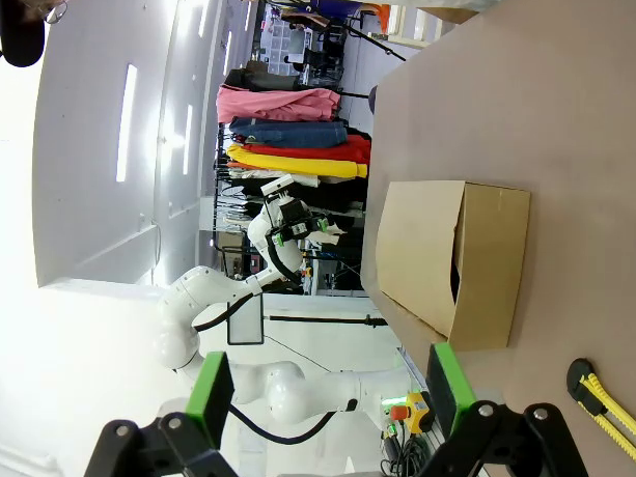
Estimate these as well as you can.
Depth-wise, which is further back, the spot at (460,401) or the spot at (286,140)?
=> The spot at (286,140).
Does the spot at (533,155) lie beyond 20 centimetres of the camera? Write 1 for yes and 0 for no.
=> 1
Which one is less deep in the scene, the spot at (494,352) or the spot at (132,264)?
=> The spot at (494,352).
the spot at (526,123) vs the spot at (568,381), which is further away
=> The spot at (526,123).
Estimate, in the real 3D scene, the distance from the spot at (132,264) to the spot at (460,401). (in centimeters) Round it. Don't use digits.
=> Three hundred ninety-one centimetres.
